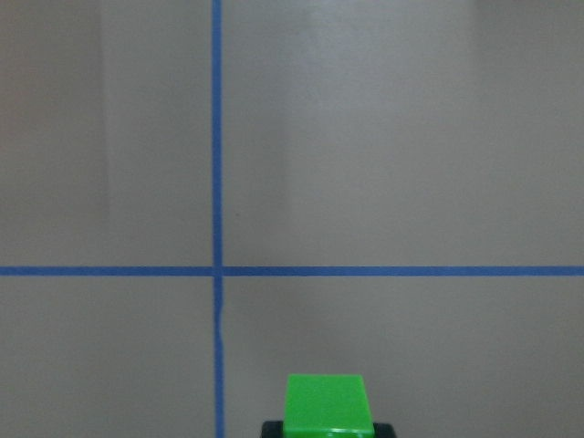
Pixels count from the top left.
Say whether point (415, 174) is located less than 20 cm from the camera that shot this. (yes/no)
No.
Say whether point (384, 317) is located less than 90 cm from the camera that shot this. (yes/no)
Yes.
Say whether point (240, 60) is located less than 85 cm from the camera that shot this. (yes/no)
Yes.
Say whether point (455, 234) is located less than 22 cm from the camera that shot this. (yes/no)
No.
